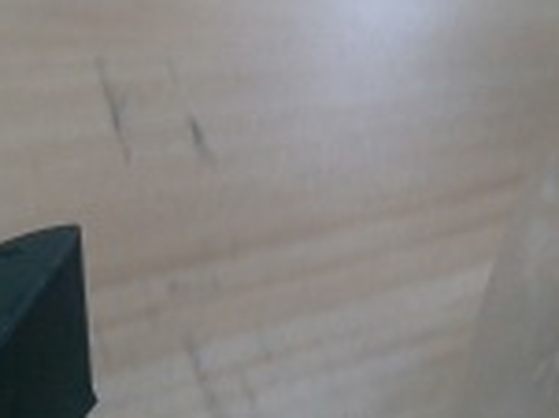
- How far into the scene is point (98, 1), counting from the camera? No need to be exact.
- It's about 10 in away.
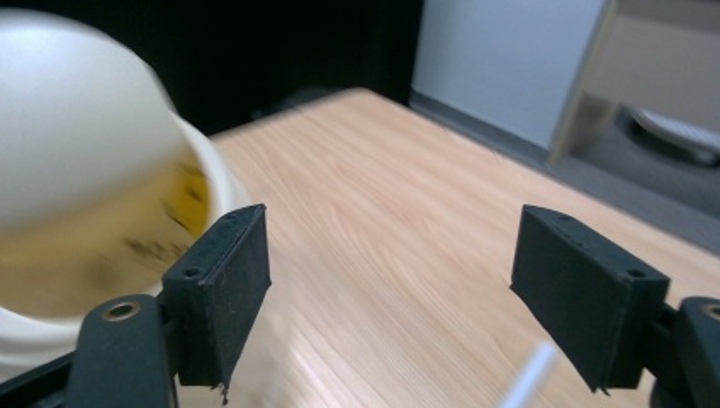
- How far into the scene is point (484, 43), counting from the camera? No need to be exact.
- It's about 60 in away.
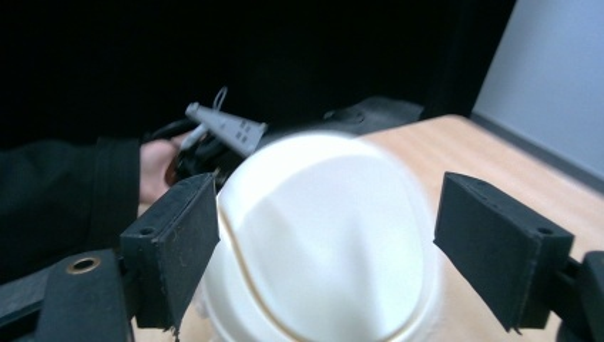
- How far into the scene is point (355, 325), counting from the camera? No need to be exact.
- It's about 5 in away.
